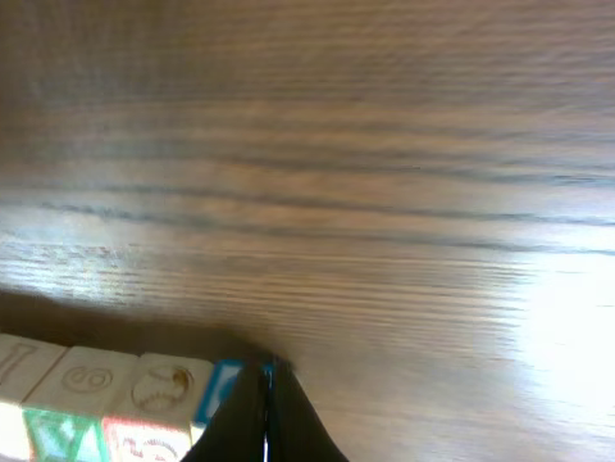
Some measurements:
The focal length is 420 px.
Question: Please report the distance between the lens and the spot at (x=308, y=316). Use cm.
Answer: The camera is 13.8 centimetres from the spot at (x=308, y=316).

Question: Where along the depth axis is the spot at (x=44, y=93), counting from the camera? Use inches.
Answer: It's 4.5 inches away.

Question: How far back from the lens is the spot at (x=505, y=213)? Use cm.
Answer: It's about 11.7 centimetres away.

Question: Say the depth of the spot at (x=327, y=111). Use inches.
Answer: The depth is 4.3 inches.

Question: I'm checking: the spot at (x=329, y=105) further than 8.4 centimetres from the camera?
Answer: yes

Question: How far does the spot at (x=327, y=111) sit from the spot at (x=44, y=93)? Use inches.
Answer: ~3.2 inches

